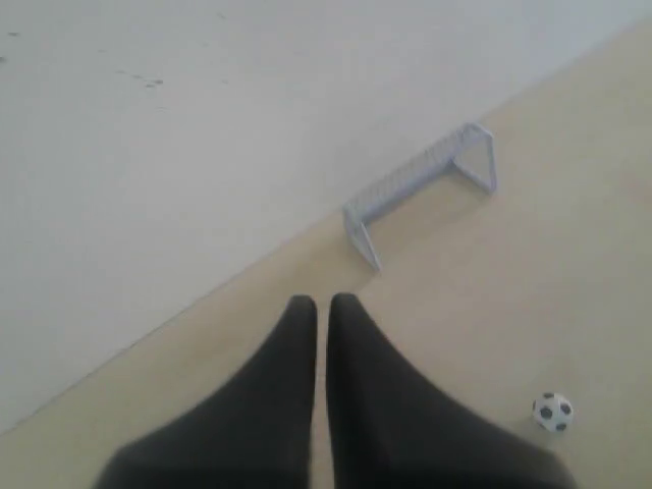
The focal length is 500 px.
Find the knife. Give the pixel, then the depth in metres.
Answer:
No knife in view, so I can't say.
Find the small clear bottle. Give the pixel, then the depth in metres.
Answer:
No small clear bottle in view, so I can't say.
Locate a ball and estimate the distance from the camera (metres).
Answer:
(552, 411), 0.466m
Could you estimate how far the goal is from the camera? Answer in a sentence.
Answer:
Seen from the camera, the goal lies at a depth of 0.735m.
